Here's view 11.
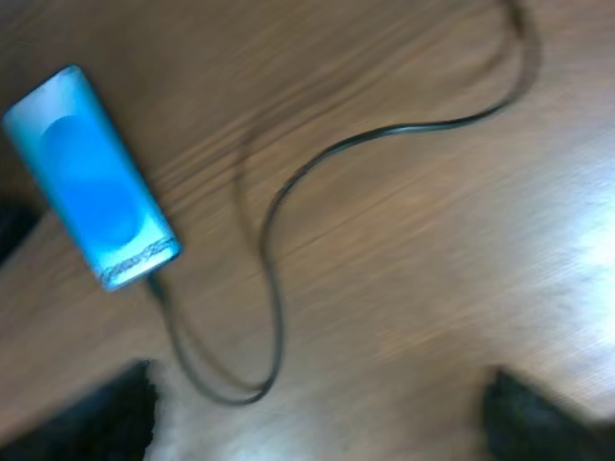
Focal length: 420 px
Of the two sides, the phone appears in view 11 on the left.
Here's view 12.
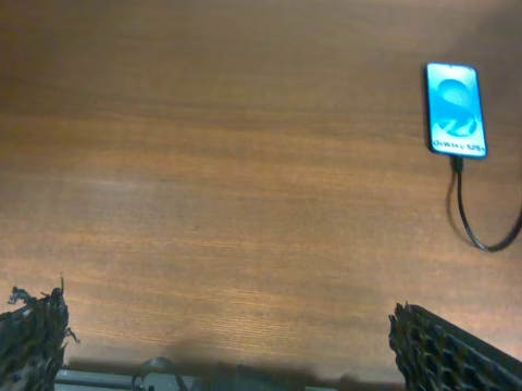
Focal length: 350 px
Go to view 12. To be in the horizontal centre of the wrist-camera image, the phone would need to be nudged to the left.
